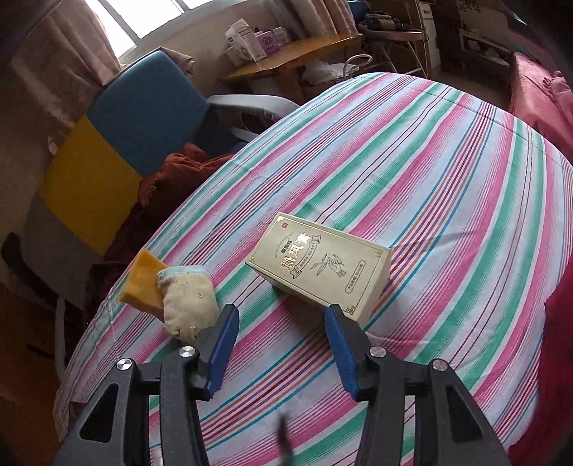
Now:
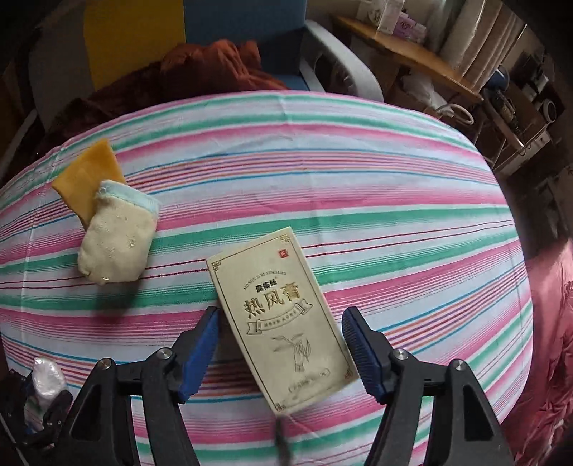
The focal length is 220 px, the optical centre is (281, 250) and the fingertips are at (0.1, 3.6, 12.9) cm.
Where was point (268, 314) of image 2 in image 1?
[298, 258]
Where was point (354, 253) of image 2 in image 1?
[345, 202]
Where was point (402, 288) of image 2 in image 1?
[396, 194]
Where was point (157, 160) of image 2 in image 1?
[186, 251]
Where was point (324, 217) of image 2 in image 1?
[311, 199]
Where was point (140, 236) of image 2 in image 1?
[203, 288]
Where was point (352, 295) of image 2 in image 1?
[365, 225]
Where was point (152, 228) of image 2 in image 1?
[209, 283]
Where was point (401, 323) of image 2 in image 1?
[415, 217]
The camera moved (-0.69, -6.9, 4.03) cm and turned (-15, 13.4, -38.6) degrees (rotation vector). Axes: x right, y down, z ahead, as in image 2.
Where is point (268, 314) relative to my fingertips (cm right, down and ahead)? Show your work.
Match in image 1: (298, 258)
Lens distortion: small
Corrected for the turn = (298, 258) rotated by (15, -13.4, 38.6) degrees = (260, 196)
Parallax in y = 196 − 314 = -118 px
Pixels from centre = 196 − 250 = -54 px
Depth = (focal length × move down − pixels from centre × move ahead) / parallax = (220 × (-6.9) − (-54) × 4.03) / (-118) = (-1518 − (-217.62)) / (-118) = -1300.38 / (-118) = 11.0 cm
Right of the camera = (x − centre x) × depth / focal length = (268 − 281) × 11.0 / 220 = -0.7 cm
Down from the camera = (y − centre y) × depth / focal length = (314 − 250) × 11.0 / 220 = 3.2 cm
Offset = (right, down, depth) − fingertips = (-0.7, 3.2, 11.0) − (0.1, 3.6, 12.9) = (-0.8, -0.4, -1.9) cm
Would closing now pinch that exact spot? yes
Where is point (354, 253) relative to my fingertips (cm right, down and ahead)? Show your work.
Match in image 1: (345, 202)
Lens distortion: small
Corrected for the turn = (345, 202) rotated by (15, -13.4, 38.6) degrees = (332, 182)
Parallax in y = 182 − 253 = -71 px
Pixels from centre = 182 − 250 = -68 px
Depth = (focal length × move down − pixels from centre × move ahead) / parallax = (220 × (-6.9) − (-68) × 4.03) / (-71) = (-1518 − (-274.04)) / (-71) = -1243.96 / (-71) = 17.5 cm
Right of the camera ≈ 6.0 cm
Down from the camera ≈ 0.3 cm
Offset = (right, down, depth) − fingertips = (6.0, 0.3, 17.5) − (0.1, 3.6, 12.9) = (5.9, -3.3, 4.6) cm
Would closing now pinch that exact spot? no
